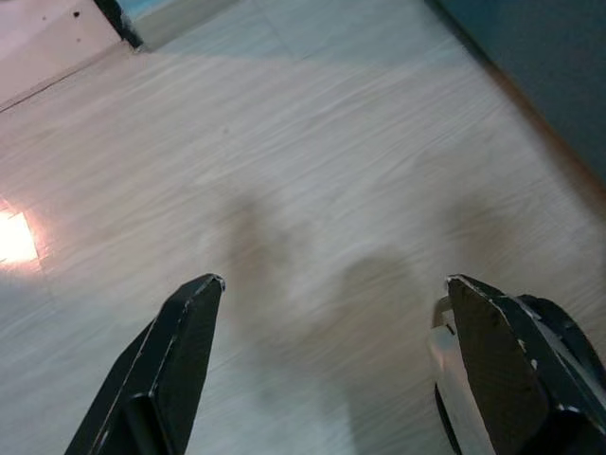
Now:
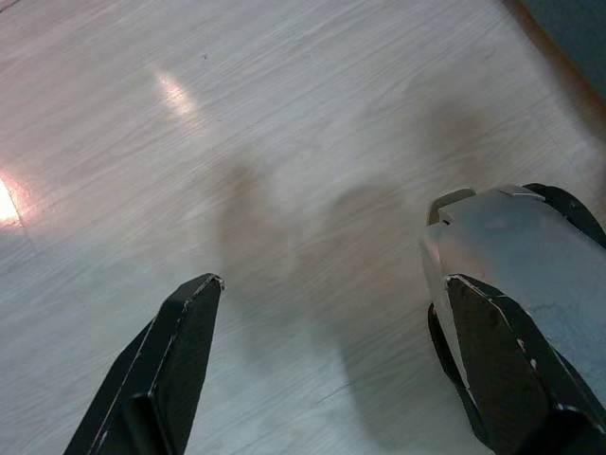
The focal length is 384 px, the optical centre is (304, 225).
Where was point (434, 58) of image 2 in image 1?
[439, 137]
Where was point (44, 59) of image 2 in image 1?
[81, 129]
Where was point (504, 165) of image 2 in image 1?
[507, 240]
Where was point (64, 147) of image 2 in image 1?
[92, 210]
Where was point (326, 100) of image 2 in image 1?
[337, 173]
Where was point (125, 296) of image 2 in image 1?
hidden
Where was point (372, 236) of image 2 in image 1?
[380, 306]
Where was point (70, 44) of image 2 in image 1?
[105, 116]
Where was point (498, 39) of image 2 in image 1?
[499, 121]
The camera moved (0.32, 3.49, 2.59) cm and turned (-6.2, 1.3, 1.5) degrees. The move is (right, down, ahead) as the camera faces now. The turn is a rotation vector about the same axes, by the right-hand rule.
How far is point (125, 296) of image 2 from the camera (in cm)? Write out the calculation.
Same point in image 1: hidden, so can't triangulate
Estimated depth ~ 49.3 cm
